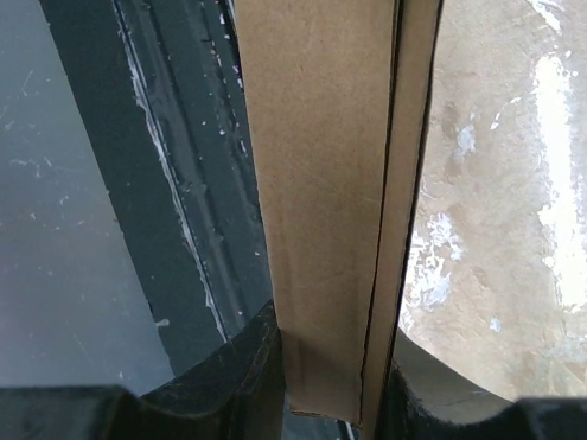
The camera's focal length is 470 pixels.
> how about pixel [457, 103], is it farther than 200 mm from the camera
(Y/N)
Y
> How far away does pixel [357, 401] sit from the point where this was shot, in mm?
The depth is 119 mm.
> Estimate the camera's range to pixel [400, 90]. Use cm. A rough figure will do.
Pixel [400, 90] sits about 7 cm away.
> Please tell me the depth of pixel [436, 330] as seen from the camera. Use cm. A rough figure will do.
Pixel [436, 330] sits about 28 cm away.
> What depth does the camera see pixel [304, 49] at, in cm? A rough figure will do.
I'd estimate 7 cm.
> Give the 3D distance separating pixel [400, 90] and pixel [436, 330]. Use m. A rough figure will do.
Around 0.23 m.
